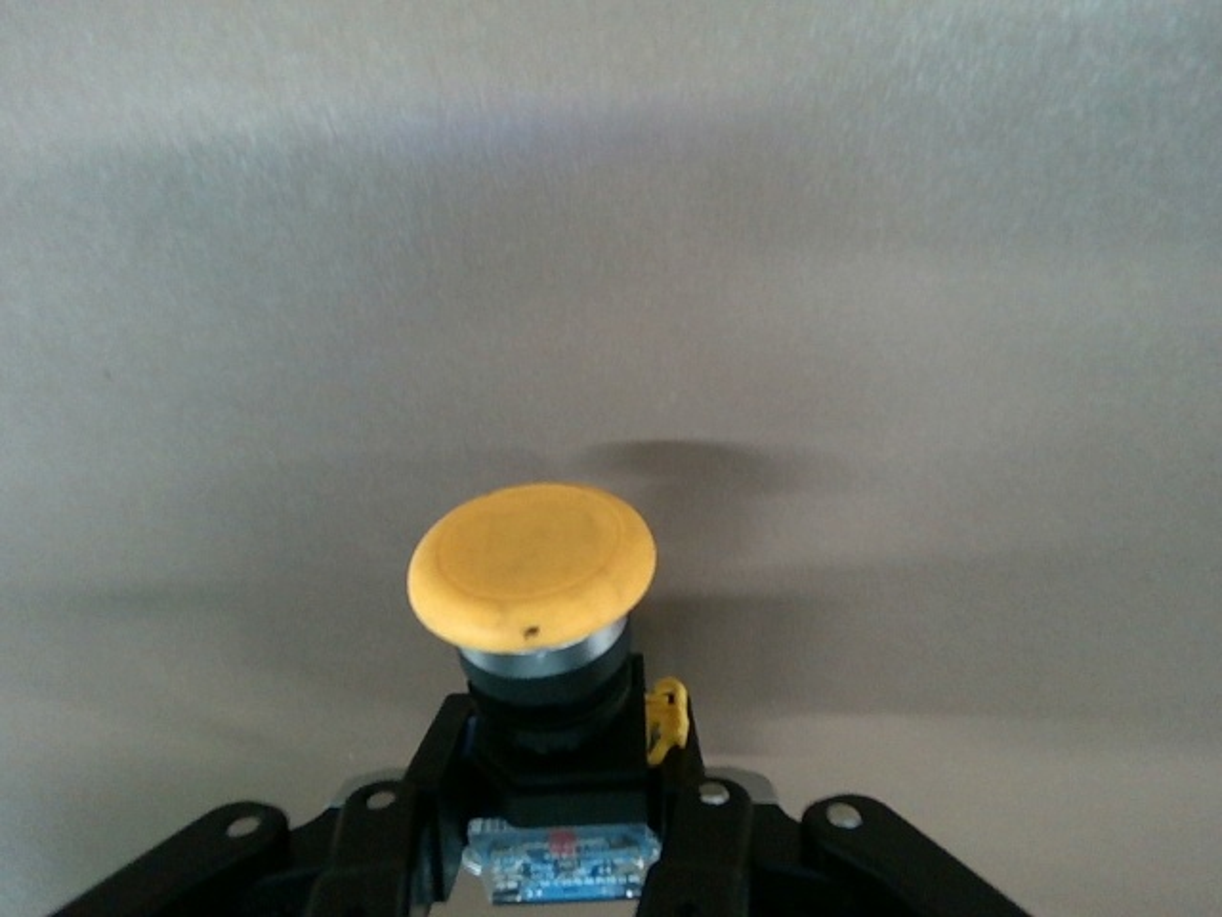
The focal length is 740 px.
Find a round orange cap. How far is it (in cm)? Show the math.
Location: (533, 566)
Endpoints: (406, 588), (655, 546)
Size in pixels = √((655 − 406)² + (588 − 546)²) = 253 px
Actual size ≈ 4.0 cm
Distance from the camera = focal length × actual size ÷ size in pixels = 740 × 4.0 ÷ 253 = 11.7 cm
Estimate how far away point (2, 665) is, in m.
0.197
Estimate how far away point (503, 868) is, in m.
0.135
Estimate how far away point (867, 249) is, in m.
0.129
